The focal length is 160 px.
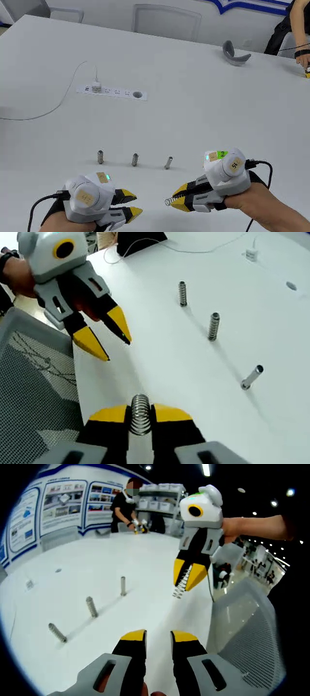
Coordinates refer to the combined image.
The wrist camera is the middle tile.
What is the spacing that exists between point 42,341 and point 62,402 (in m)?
0.139

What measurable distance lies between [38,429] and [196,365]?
0.912ft

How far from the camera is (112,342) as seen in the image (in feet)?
1.018

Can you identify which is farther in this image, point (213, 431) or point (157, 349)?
point (157, 349)

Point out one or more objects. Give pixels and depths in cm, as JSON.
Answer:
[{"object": "spring", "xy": [139, 409], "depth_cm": 11.6}]

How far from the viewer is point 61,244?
4.68 inches

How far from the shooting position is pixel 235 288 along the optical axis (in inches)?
13.44

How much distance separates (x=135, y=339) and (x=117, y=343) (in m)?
0.036

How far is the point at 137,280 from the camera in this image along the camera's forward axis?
1.388 ft

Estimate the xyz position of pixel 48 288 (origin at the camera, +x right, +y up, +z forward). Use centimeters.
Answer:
(-12.8, 6.9, 15.3)

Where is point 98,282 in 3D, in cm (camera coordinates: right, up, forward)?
(-7.2, 8.4, 18.5)

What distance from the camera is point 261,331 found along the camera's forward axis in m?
0.266

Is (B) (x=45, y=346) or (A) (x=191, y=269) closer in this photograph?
(B) (x=45, y=346)

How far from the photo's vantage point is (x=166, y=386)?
0.244 metres

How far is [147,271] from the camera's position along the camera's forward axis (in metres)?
0.448

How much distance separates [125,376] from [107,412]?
0.575ft

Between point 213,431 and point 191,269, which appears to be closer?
point 213,431

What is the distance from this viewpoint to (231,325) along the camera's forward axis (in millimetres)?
287
